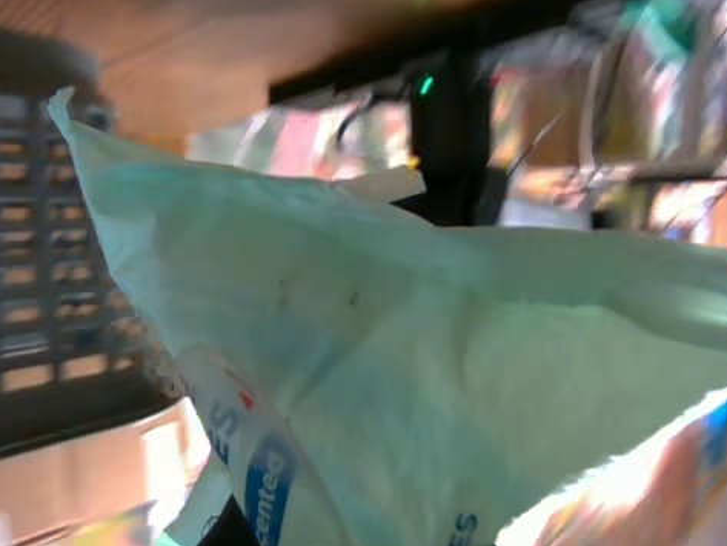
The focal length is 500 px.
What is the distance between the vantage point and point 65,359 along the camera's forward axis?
1.077ft

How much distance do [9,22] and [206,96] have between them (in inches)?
8.58

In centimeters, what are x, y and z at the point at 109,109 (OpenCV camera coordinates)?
(-19.7, -12.7, 37.2)

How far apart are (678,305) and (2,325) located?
354 millimetres

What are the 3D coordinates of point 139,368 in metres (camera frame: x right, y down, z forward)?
(-0.171, 0.073, 0.368)

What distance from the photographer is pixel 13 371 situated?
305 mm

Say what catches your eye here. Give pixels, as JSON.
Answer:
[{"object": "packet", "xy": [457, 351]}]

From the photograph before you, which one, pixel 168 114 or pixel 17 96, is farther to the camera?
pixel 168 114

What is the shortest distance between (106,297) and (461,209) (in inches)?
10.32

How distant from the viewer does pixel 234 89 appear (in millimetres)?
476

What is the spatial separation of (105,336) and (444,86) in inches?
12.00

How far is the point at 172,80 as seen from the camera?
43.5 centimetres

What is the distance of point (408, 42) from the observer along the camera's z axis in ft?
1.209

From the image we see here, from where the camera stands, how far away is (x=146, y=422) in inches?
14.35

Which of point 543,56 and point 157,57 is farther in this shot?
point 157,57

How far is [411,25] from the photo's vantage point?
339 mm

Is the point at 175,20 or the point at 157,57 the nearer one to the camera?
the point at 175,20

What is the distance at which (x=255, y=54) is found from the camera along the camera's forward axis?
379mm
